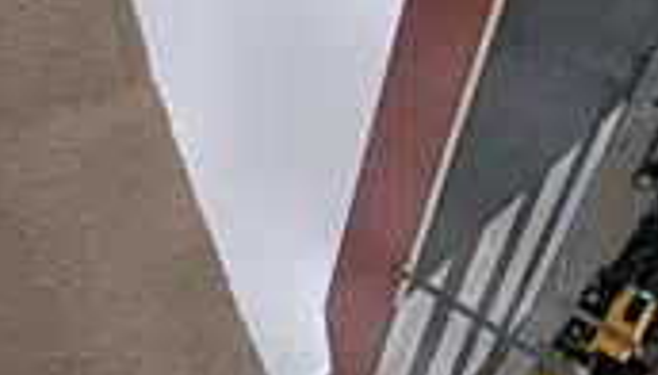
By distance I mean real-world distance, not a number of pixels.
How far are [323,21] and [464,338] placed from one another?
16.851ft

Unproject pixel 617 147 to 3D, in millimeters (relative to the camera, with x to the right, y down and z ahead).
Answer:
(2190, -307, 6584)

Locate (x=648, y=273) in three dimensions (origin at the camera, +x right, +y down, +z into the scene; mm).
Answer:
(3620, 988, 9840)

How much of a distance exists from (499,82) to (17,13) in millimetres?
3498

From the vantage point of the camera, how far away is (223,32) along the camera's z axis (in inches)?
18.74

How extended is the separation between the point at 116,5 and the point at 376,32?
1.092 feet

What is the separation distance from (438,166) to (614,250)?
6348 millimetres

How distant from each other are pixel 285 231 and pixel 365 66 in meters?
0.15

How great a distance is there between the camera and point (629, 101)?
6.18 meters

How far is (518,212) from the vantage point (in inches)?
199.73

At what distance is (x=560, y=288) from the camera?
7.59 metres

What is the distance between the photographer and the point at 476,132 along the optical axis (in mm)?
3731

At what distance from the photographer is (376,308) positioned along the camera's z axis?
3836 mm

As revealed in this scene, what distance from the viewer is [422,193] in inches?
137.68

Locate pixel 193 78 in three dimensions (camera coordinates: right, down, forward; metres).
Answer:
(-0.079, -0.063, 0.472)

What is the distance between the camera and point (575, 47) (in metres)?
4.42

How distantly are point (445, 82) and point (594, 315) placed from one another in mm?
6111

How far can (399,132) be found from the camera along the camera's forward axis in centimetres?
328.3
